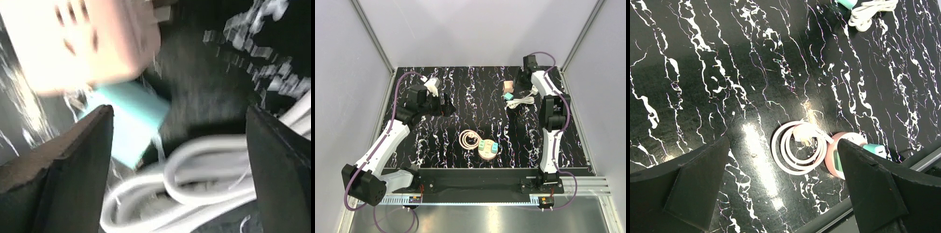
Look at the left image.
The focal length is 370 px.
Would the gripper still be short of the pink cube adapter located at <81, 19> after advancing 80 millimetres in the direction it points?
No.
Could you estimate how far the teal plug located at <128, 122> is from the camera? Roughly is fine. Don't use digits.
Two hundred five millimetres.
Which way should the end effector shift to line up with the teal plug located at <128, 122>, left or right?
Left.
